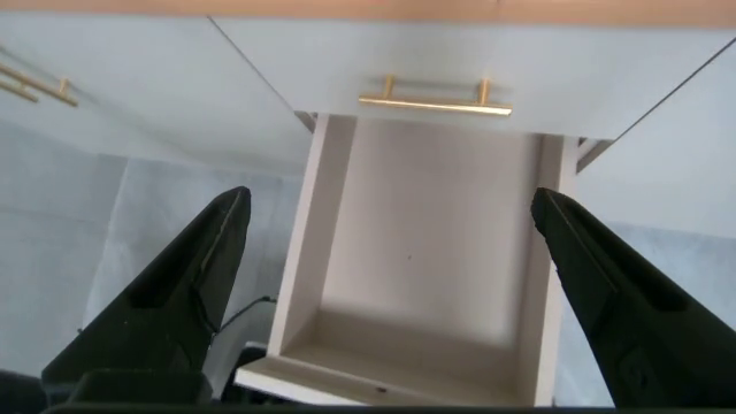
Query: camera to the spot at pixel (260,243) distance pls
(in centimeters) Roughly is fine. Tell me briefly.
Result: It's roughly 106 centimeters from the lens.
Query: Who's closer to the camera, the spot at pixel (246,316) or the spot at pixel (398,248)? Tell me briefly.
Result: The closer one is the spot at pixel (398,248).
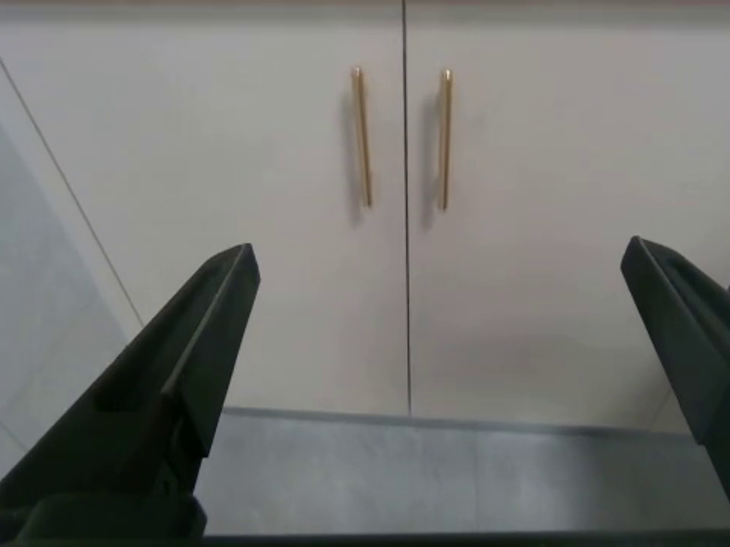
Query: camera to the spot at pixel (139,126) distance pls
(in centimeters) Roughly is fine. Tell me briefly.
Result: It's roughly 51 centimeters from the lens.
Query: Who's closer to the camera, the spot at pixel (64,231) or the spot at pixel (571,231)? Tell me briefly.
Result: The closer one is the spot at pixel (571,231).
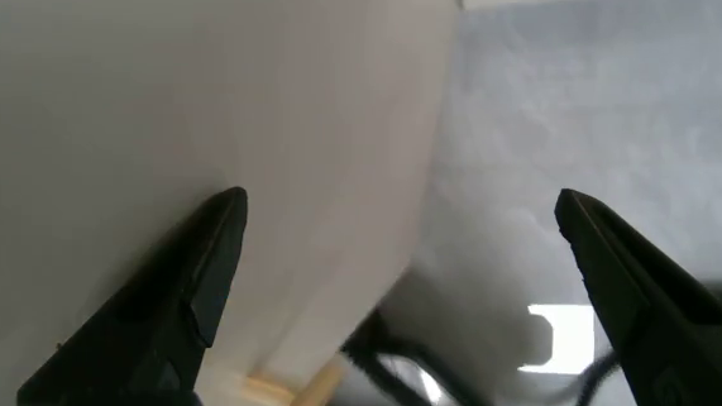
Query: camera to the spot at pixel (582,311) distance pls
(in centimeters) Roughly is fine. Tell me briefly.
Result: It's roughly 67 centimeters from the lens.
